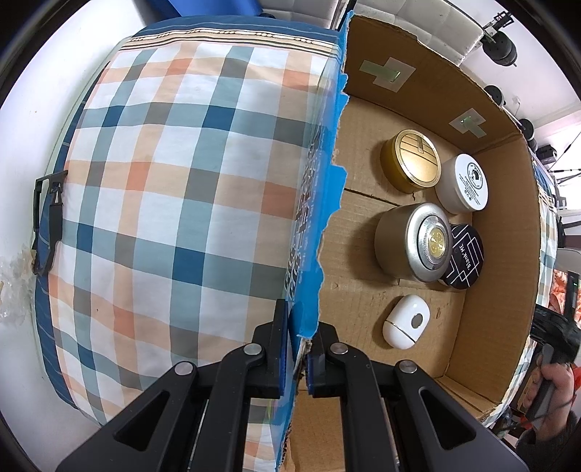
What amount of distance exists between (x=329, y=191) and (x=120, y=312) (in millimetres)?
234

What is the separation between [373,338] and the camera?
0.678ft

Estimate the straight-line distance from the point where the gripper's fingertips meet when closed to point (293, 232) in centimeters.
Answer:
6.9

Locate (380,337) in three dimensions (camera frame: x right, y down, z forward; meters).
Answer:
(0.094, 0.095, 0.208)

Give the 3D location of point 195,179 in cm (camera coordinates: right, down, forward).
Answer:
(-9.0, -6.3, 19.0)

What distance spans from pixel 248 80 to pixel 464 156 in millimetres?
262

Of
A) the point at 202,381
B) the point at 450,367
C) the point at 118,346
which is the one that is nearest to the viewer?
the point at 202,381

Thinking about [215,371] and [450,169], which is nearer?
[215,371]

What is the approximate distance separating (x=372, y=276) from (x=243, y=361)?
0.17m

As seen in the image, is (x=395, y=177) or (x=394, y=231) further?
(x=395, y=177)

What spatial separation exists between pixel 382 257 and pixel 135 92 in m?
0.34

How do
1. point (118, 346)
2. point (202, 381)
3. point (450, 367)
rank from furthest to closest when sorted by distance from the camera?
point (450, 367) → point (118, 346) → point (202, 381)

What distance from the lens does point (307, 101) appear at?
206 mm

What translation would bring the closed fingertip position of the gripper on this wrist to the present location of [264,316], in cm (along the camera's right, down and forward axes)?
(-2.5, 3.0, 6.8)

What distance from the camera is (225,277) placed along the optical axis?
194mm

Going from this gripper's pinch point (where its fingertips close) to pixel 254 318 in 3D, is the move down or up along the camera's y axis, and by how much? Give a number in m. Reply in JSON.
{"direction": "down", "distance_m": 0.032}

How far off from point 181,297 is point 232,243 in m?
0.07

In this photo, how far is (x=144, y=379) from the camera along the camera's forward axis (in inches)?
6.98

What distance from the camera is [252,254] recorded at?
0.20 metres

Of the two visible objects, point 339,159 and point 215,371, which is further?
point 339,159

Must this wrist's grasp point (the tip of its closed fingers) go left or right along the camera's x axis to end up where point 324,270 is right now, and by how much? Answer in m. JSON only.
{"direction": "right", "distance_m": 0.030}

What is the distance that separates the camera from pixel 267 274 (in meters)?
0.20

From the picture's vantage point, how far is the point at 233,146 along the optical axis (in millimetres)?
195

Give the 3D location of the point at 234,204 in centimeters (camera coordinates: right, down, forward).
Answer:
(-5.2, -3.8, 19.5)

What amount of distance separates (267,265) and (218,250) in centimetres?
4.6

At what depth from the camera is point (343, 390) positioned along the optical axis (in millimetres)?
64

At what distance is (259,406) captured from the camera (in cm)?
19.1
